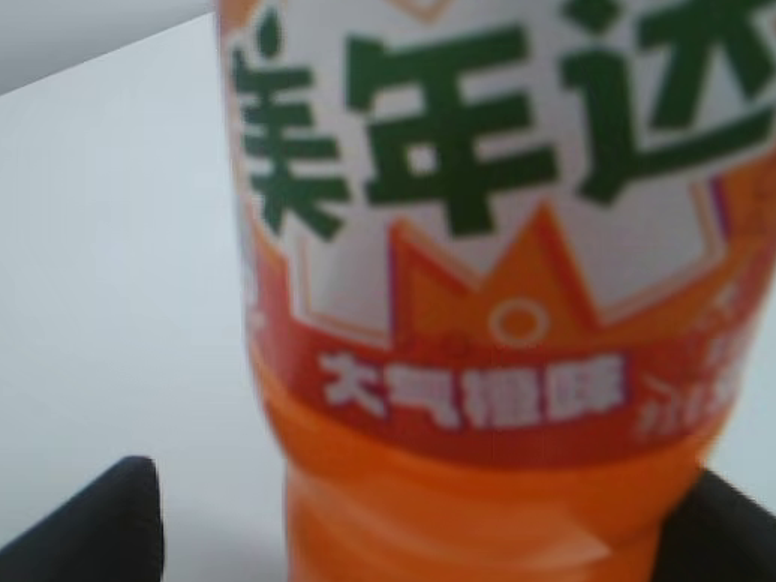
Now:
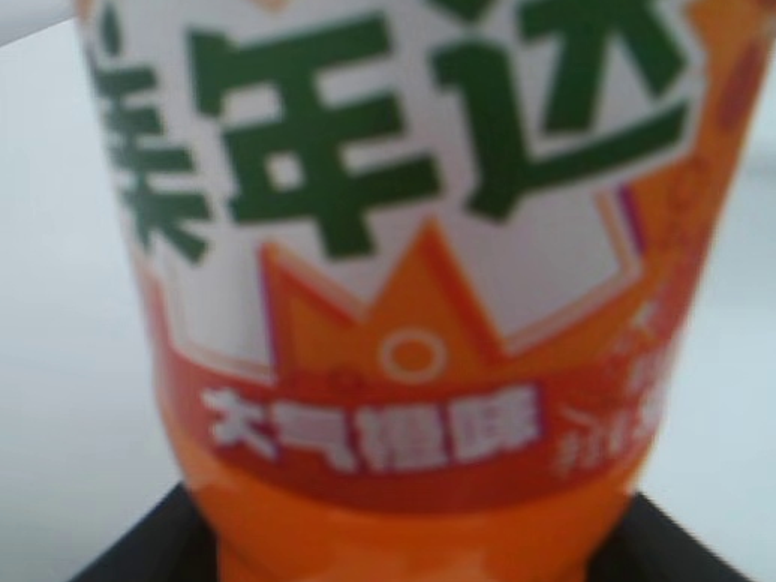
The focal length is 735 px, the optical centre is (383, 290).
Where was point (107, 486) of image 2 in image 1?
[245, 442]
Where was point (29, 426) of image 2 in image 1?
[176, 383]
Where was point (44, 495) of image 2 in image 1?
[190, 445]
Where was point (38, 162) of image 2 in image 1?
[180, 146]
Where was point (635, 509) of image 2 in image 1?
on the gripper
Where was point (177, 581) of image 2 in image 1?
on the gripper
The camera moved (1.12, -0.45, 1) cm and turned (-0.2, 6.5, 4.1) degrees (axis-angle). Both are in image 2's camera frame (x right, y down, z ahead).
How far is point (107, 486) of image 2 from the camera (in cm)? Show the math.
Same point in image 1: (245, 442)
Lens distortion: small
Without the rotation = (245, 442) rotated by (0.2, -6.5, -4.1) degrees = (168, 456)
Disparity in x = 168 − 107 = 61 px
Pixels from centre = 168 − 383 = -215 px
Depth = (focal length × move right − pixels from centre × move ahead) ÷ disparity = (735 × 1.12 − (-215) × 1) ÷ 61 = (823.2 − (-215)) ÷ 61 = 1038.2 ÷ 61 = 17.0 cm
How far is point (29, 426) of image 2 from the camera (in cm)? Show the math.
Same point in image 1: (176, 383)
Lens distortion: small
Without the rotation = (176, 383) rotated by (0.2, -6.5, -4.1) degrees = (90, 402)
Disparity in x = 90 − 29 = 61 px
Pixels from centre = 90 − 383 = -293 px
Depth = (focal length × move right − pixels from centre × move ahead) ÷ disparity = (735 × 1.12 − (-293) × 1) ÷ 61 = (823.2 − (-293)) ÷ 61 = 1116.2 ÷ 61 = 18.3 cm
